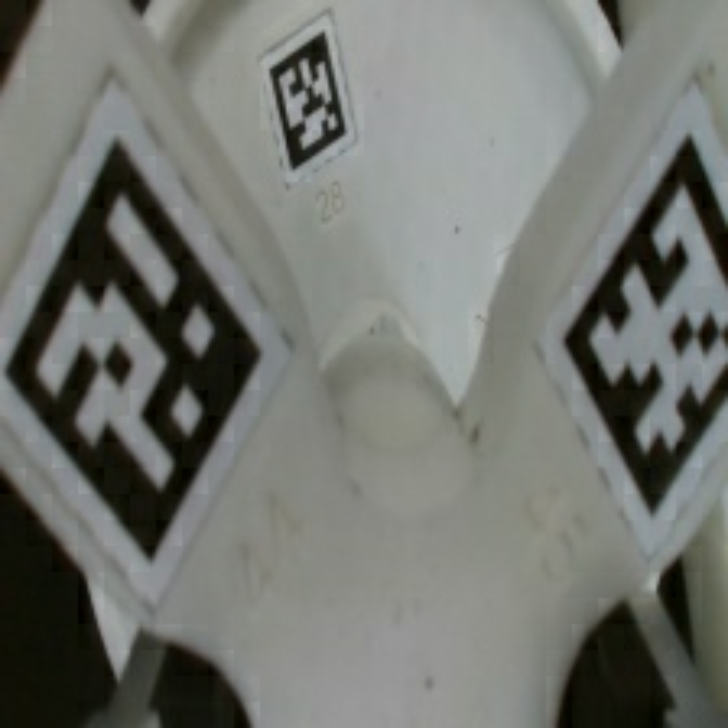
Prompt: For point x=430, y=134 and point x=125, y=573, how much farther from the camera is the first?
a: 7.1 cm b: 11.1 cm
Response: b

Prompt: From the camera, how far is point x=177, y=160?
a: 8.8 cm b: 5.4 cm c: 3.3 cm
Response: b

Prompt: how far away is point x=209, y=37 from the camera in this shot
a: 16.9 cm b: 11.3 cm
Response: a

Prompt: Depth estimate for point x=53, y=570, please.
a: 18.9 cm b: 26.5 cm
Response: a

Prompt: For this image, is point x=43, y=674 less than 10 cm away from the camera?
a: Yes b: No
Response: b

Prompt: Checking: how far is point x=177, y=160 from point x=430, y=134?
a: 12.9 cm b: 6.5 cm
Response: a

